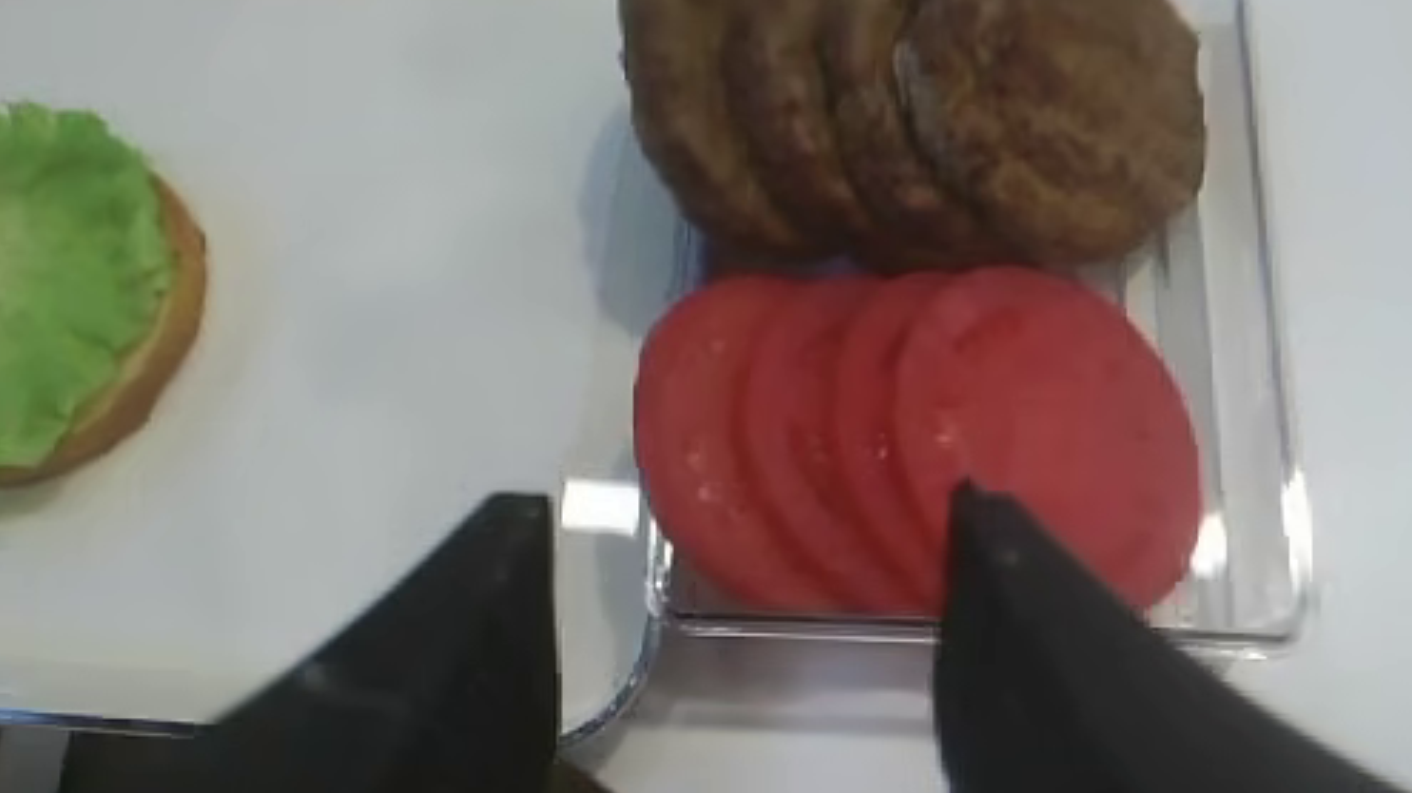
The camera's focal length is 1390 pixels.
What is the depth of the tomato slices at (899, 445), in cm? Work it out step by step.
Actual size ~ 12.8 cm
Endpoints: (638, 454), (1194, 435)
Apparent size = sqrt((1194 - 638)**2 + (454 - 435)**2) = 556 px
Distance = focal length * actual size / apparent size = 1390 * 12.8 / 556 = 32.0 cm
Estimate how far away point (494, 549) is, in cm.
10.3
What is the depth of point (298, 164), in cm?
40.1
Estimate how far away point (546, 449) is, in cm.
35.4
